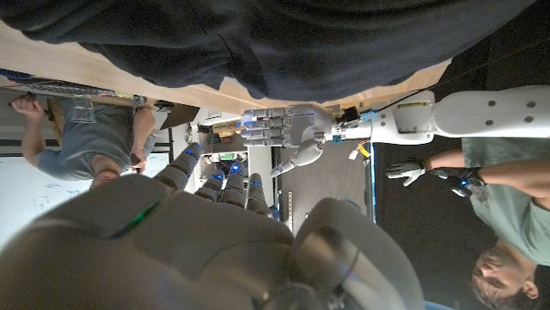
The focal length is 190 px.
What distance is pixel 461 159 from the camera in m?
1.424

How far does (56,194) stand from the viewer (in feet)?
4.487

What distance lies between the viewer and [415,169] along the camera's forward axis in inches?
62.21

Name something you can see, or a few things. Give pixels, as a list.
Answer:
- hoodie (300,43)
